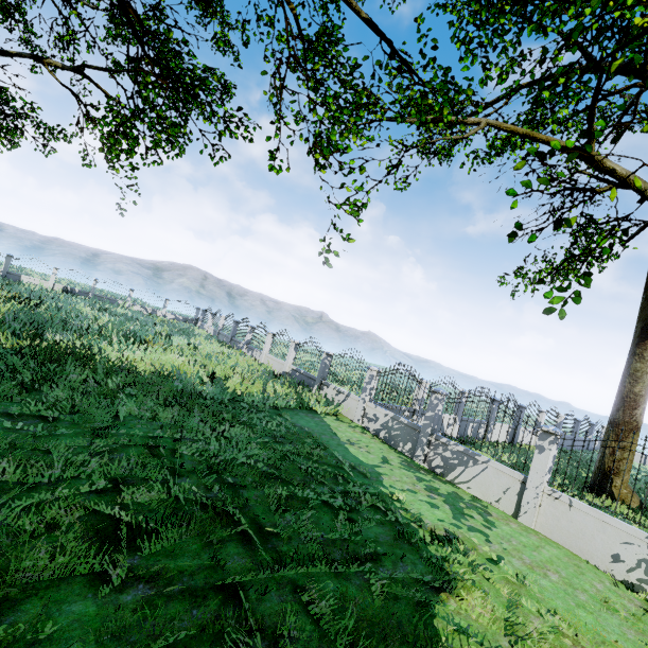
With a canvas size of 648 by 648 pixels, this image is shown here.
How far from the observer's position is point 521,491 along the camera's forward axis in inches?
326

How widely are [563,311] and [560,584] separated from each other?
4627 millimetres

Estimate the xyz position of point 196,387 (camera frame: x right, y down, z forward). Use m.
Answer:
(-3.89, 1.96, 10.45)

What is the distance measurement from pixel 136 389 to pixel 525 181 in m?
9.93

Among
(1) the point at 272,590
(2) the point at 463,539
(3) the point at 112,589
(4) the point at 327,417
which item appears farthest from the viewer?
(4) the point at 327,417

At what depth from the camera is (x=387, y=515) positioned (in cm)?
627

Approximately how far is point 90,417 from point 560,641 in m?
8.37

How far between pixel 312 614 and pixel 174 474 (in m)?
3.15

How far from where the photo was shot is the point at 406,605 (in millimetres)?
4101

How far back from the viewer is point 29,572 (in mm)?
3176

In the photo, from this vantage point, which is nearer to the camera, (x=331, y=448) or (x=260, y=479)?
(x=260, y=479)

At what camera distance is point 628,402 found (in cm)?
1320

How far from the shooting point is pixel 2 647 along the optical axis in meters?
2.52

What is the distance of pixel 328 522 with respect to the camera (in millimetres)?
5471

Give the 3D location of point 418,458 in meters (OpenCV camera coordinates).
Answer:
(2.98, 4.26, 10.64)

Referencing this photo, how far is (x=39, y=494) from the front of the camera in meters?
4.25

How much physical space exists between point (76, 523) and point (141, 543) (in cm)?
84

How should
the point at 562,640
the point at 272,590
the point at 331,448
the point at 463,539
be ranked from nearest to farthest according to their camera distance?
the point at 272,590, the point at 562,640, the point at 463,539, the point at 331,448

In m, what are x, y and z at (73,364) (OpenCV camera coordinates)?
(-6.57, 1.07, 9.01)

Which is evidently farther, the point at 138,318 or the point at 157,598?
the point at 138,318

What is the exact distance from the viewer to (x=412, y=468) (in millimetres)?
9617

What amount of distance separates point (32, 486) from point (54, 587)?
5.97 feet

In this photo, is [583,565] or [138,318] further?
[138,318]
